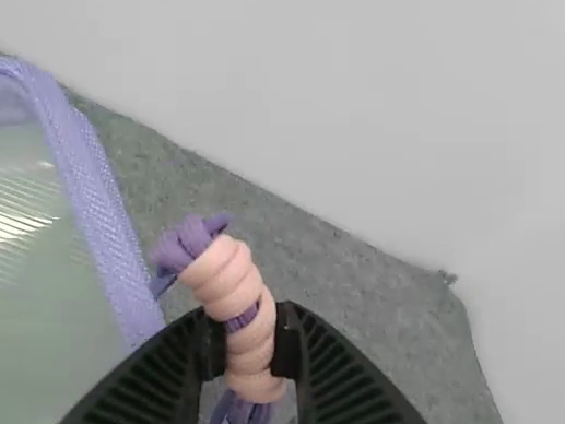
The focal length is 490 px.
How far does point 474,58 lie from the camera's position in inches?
15.13

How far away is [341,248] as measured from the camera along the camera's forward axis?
47.3 centimetres

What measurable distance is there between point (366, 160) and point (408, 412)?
36.0 cm

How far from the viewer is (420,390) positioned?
39.8 centimetres

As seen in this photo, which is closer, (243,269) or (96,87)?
(243,269)

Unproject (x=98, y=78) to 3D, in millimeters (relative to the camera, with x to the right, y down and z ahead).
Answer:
(-134, -97, 366)

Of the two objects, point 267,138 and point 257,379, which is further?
point 267,138

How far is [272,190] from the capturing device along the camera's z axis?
45.0 centimetres

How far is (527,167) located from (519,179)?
0.013 metres

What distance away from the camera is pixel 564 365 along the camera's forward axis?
40.5cm

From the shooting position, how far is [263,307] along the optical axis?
0.116 metres

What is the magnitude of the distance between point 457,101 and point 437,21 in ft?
0.237

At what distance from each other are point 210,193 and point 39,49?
15.7 cm

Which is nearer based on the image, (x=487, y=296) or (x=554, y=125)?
(x=554, y=125)

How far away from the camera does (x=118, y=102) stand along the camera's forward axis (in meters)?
0.379

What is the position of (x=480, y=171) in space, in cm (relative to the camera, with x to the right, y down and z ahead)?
(18.3, -3.8, 45.5)

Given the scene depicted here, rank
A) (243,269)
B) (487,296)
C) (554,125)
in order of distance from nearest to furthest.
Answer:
1. (243,269)
2. (554,125)
3. (487,296)

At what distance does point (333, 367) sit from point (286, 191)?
354 millimetres

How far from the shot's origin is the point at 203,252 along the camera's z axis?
0.110 m

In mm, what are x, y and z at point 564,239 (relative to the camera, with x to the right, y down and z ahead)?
(259, 26, 449)

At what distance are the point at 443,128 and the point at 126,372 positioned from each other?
38.2cm

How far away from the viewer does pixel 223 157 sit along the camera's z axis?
422 millimetres

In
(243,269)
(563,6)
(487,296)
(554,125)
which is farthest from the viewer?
(487,296)
